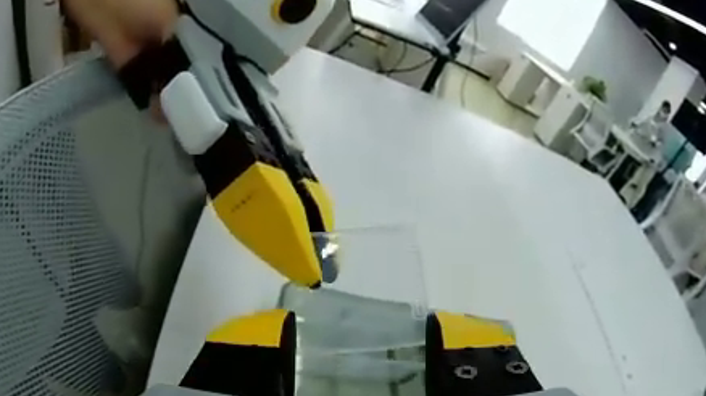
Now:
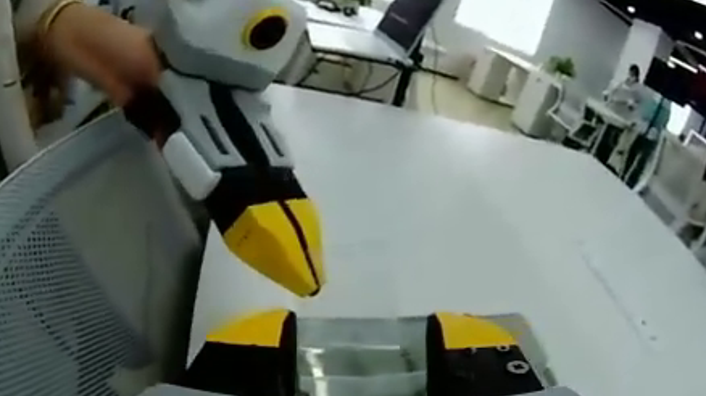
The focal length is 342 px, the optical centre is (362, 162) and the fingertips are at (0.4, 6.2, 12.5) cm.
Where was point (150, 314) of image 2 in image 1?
[144, 249]
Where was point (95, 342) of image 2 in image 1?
[84, 272]
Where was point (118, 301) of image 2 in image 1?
[112, 231]
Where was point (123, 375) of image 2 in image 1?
[110, 316]
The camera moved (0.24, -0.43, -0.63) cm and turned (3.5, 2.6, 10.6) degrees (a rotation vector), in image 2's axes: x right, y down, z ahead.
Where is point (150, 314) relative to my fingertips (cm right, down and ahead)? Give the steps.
Match in image 1: (144, 249)
Lens distortion: too large to triangulate
Estimated depth ≈ 22.0 cm
Right of the camera ≈ -17.3 cm
Down from the camera ≈ 12.5 cm
From the fingertips = (right, down, depth) - fingertips = (-17.3, 12.5, 22.0) - (0.4, 6.2, 12.5) = (-17.7, 6.3, 9.5) cm
Between the fingers? no
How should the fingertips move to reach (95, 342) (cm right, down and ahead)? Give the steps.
Match in image 1: (84, 272)
Lens distortion: too large to triangulate
Estimated depth ≈ 15.4 cm
Right of the camera ≈ -18.1 cm
Down from the camera ≈ 12.2 cm
From the fingertips = (right, down, depth) - fingertips = (-18.1, 12.2, 15.4) - (0.4, 6.2, 12.5) = (-18.5, 6.0, 2.9) cm
Between the fingers? no
